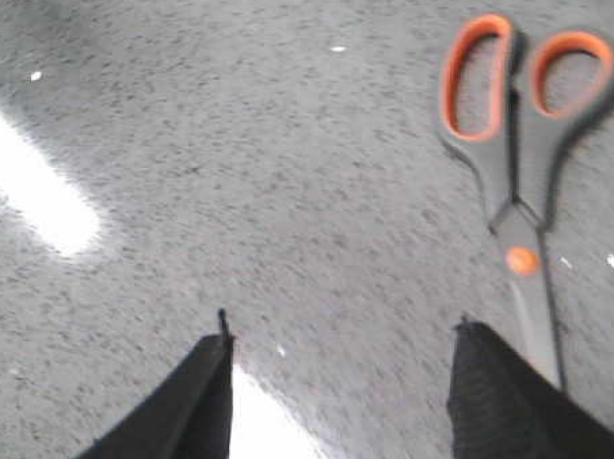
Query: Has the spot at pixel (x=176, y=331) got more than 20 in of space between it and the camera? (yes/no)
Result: No
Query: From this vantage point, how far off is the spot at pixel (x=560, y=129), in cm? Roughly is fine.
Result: Roughly 26 cm
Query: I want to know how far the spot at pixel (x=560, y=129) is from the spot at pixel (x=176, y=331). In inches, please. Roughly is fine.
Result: Roughly 7 in
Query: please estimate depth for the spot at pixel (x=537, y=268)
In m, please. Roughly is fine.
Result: Roughly 0.25 m
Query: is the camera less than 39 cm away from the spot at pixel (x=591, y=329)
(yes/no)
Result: Yes
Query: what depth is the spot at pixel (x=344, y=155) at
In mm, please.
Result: Roughly 304 mm
